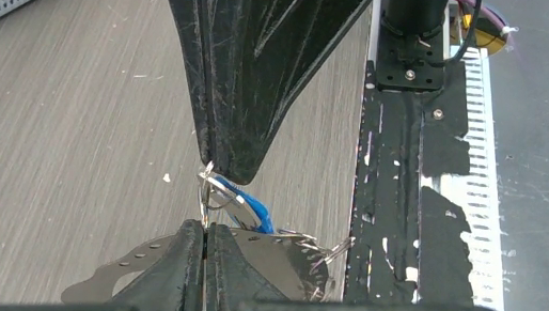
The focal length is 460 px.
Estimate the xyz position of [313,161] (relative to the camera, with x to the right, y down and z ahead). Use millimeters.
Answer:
(38, 7, 486)

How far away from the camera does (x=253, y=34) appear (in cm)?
11.7

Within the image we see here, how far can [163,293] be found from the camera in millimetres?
83

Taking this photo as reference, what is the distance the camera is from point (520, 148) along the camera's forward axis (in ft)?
1.60

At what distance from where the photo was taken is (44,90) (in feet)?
1.81

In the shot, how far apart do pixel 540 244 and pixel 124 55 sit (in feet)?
1.62

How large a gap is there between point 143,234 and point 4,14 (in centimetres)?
42.6

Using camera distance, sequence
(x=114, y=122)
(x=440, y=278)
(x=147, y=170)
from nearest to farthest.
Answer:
(x=440, y=278) < (x=147, y=170) < (x=114, y=122)

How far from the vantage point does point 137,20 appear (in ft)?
2.01

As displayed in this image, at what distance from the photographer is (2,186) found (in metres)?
0.48

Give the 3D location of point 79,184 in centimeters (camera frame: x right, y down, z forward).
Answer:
(-21.2, 3.1, 47.8)

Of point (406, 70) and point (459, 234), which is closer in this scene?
point (459, 234)

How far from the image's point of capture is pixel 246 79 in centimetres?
12.1

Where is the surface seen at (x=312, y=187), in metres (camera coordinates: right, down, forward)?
(0.036, 0.032, 0.470)

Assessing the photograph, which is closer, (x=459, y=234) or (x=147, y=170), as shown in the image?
(x=459, y=234)

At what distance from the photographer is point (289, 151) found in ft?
1.62

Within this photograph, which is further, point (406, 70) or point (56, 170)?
point (406, 70)

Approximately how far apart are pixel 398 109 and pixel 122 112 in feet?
1.02

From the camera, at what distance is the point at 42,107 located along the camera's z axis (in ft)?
1.76

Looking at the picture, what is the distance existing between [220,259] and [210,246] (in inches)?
0.48

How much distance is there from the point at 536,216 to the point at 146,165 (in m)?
0.38

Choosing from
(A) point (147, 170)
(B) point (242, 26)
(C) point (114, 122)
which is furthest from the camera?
(C) point (114, 122)

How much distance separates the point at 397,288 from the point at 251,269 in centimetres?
34.5
